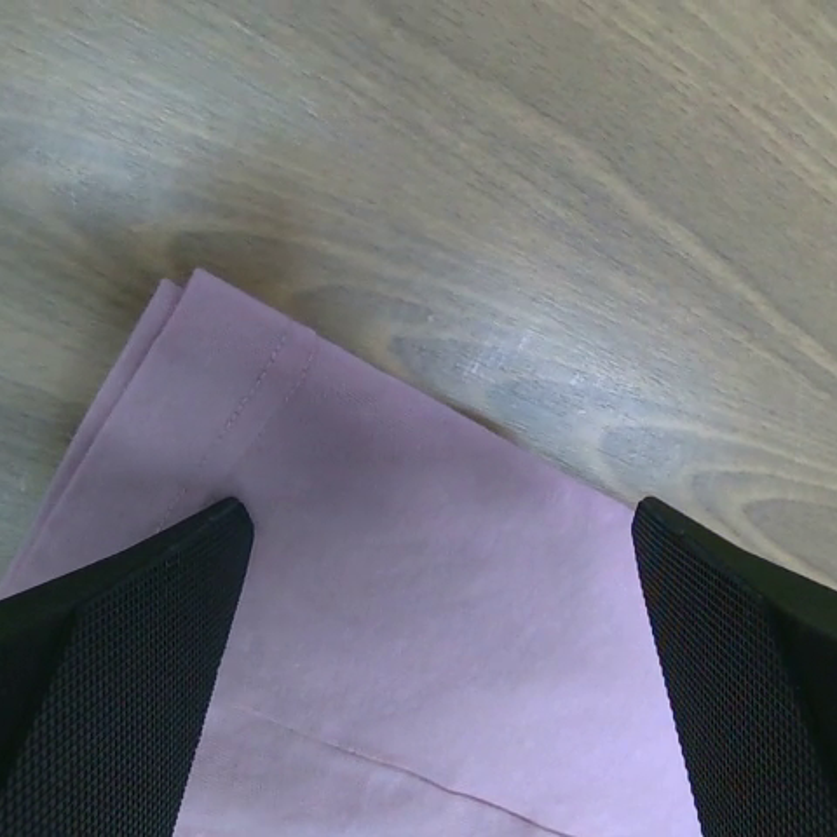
The straight-line distance between the gripper tips and the cloth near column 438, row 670 is 0.056 metres.
